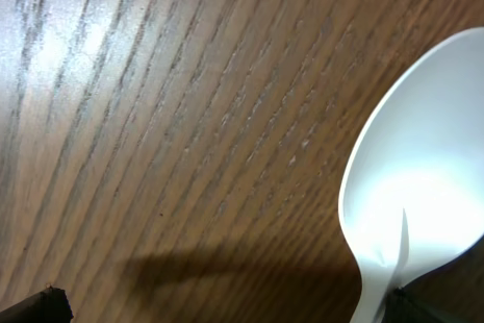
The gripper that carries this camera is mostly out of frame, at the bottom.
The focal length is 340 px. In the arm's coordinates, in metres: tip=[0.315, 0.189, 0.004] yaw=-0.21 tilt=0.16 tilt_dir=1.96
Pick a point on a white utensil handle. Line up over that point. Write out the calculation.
White utensil handle: at (370, 318)
Going straight down, the gripper lands at: (225, 275)
Gap right in the image ≈ 0.045 m
Gap up in the image ≈ -0.008 m
Image right, in the arm's axes = (cos(yaw), sin(yaw)) = (cos(-0.21), sin(-0.21)) = (0.978, -0.208)
Image up, in the arm's axes = (-sin(yaw), cos(yaw)) = (0.208, 0.978)
Move = gap right × image right + gap up × image up = 0.045 × (0.978, -0.208) + (-0.008) × (0.208, 0.978) = (0.042, -0.017) m
Goal = tip + move = (0.315, 0.189) + (0.042, -0.017) = (0.357, 0.172) m
Distance to move = √(0.042² + (-0.017)²) = 0.045 m
Lined up to begin with (within 0.02 m)? 0.045 ≥ 0.02, so no
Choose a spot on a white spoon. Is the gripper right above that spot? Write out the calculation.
White spoon: at (439, 156)
Going straight down, the gripper lands at: (225, 275)
Gap right in the image ≈ 0.056 m
Gap up in the image ≈ 0.043 m
Image right, in the arm's axes = (cos(yaw), sin(yaw)) = (cos(-0.21), sin(-0.21)) = (0.978, -0.208)
Image up, in the arm's axes = (-sin(yaw), cos(yaw)) = (0.208, 0.978)
Move = gap right × image right + gap up × image up = 0.056 × (0.978, -0.208) + 0.043 × (0.208, 0.978) = (0.064, 0.030) m
Goal = tip + move = (0.315, 0.189) + (0.064, 0.030) = (0.379, 0.219) m
Distance to move = √(0.064² + 0.030²) = 0.071 m
Lined up (within 0.02 m)? 0.071 ≥ 0.02, so no
